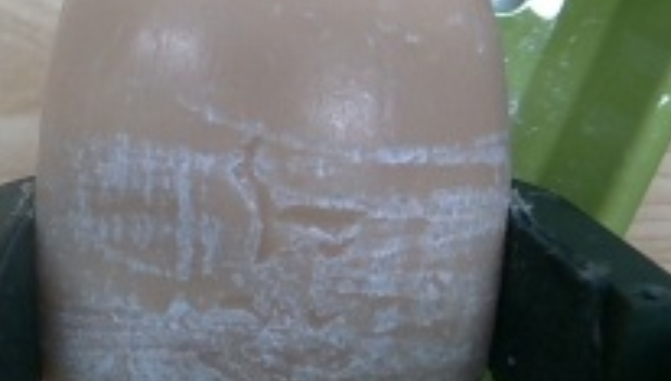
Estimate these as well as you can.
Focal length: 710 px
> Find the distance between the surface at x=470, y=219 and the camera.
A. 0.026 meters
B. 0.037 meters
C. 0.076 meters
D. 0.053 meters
C
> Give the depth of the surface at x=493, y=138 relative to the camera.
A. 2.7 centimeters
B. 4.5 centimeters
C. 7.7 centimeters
C
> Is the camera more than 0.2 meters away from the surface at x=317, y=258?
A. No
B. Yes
A
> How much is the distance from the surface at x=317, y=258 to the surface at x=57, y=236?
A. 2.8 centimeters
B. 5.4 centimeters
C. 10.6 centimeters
A
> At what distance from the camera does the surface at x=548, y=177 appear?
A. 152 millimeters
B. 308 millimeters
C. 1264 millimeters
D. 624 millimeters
A
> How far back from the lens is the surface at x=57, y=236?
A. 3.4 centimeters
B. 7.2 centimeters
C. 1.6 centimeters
B
